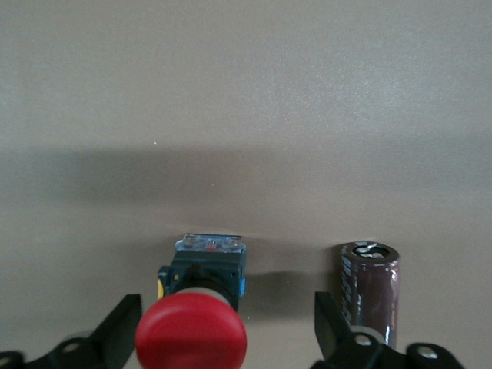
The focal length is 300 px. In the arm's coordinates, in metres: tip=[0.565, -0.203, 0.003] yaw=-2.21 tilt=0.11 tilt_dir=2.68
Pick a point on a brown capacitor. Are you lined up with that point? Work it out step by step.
Brown capacitor: pixel (369, 289)
Spot straight below the gripper: (230, 284)
Offset right in the image ≈ 0.077 m
Offset up in the image ≈ 0.006 m
Image right, in the arm's axes = (cos(yaw), sin(yaw)) = (cos(-2.21), sin(-2.21)) = (-0.597, -0.803)
Image up, in the arm's axes = (-sin(yaw), cos(yaw)) = (0.803, -0.597)
Move = offset right × image right + offset up × image up = 0.077 × (-0.597, -0.803) + 0.006 × (0.803, -0.597) = (-0.041, -0.065) m
New position = tip + move = (0.565, -0.203) + (-0.041, -0.065) = (0.524, -0.268) m
Distance to move = √((-0.041)² + (-0.065)²) = 0.077 m
Lined up (within 0.02 m)? 0.077 ≥ 0.02, so no
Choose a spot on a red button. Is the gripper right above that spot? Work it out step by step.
Red button: pixel (191, 335)
Spot straight below the gripper: (230, 284)
Offset right in the image ≈ -0.010 m
Offset up in the image ≈ 0.024 m, after correcting for the viewing angle (in raw pixels, the point is below the landing spot)
Image right, in the arm's axes = (cos(yaw), sin(yaw)) = (cos(-2.21), sin(-2.21)) = (-0.597, -0.803)
Image up, in the arm's axes = (-sin(yaw), cos(yaw)) = (0.803, -0.597)
Move = offset right × image right + offset up × image up = -0.010 × (-0.597, -0.803) + 0.024 × (0.803, -0.597) = (0.025, -0.006) m
New position = tip + move = (0.565, -0.203) + (0.025, -0.006) = (0.590, -0.209) m
Distance to move = √(0.025² + (-0.006)²) = 0.026 m
Lined up (within 0.02 m)? 0.026 ≥ 0.02, so no
